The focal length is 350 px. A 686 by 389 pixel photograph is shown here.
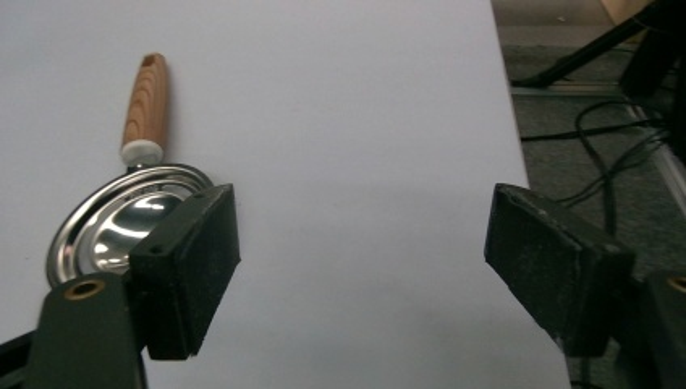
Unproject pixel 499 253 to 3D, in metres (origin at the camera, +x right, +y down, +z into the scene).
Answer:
(0.042, 0.016, 0.094)

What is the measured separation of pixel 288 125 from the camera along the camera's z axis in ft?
0.661

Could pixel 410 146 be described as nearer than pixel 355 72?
Yes

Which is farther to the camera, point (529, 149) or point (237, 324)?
point (529, 149)

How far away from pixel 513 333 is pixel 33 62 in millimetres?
407

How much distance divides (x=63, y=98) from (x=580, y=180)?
118.7 cm

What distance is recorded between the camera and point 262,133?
0.654ft

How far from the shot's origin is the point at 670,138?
100.2 cm

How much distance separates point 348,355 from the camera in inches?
4.78

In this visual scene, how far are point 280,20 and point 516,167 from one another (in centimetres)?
22.6

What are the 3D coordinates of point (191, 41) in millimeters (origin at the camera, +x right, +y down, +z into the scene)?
(-124, -126, 288)

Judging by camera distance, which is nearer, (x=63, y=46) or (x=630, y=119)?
(x=63, y=46)

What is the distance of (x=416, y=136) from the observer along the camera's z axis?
0.605ft

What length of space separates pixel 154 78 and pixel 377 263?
0.186m

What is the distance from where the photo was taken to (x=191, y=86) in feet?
0.794

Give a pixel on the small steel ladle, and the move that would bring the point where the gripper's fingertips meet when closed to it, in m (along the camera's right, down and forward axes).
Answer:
(130, 214), offset (-0.107, 0.003, 0.050)

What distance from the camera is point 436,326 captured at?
12.5 centimetres

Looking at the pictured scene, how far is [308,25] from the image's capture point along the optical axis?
0.916 feet
